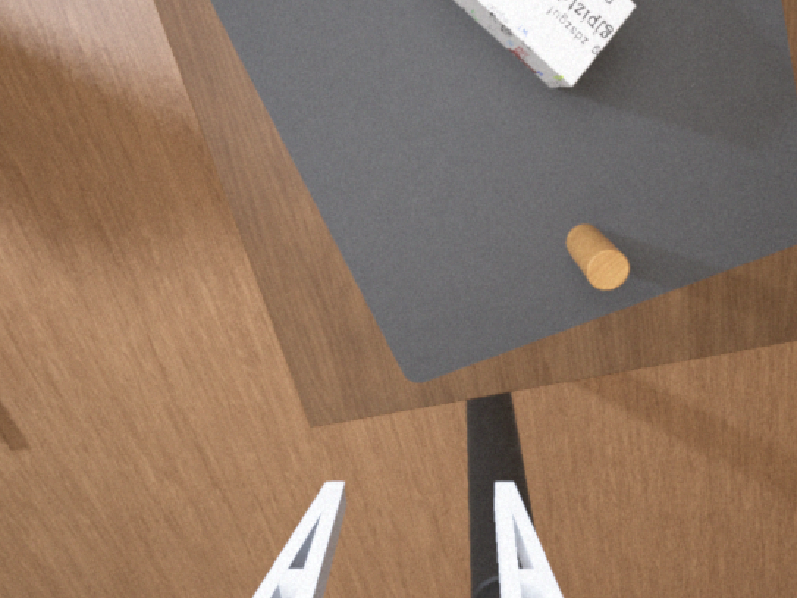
the cylinder at column 598, row 257 sideways distance from gripper = 112 mm right
point column 765, row 74 sideways distance from gripper = 256 mm right
point column 546, row 332 sideways distance from gripper = 92 mm right
point column 699, row 56 sideways distance from gripper = 200 mm right
